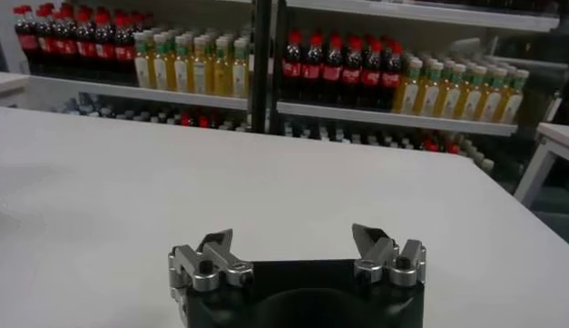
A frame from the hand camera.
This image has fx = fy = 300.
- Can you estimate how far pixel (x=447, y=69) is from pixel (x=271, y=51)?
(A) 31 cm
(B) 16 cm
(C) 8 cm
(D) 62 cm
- (D)
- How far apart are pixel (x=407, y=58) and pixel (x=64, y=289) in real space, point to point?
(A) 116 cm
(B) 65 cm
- (A)
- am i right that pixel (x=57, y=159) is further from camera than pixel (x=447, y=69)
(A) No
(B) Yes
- (A)
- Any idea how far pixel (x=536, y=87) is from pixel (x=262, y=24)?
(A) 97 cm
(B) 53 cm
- (A)
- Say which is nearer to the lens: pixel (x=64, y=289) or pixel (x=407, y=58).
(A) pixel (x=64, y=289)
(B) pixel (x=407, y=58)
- (A)
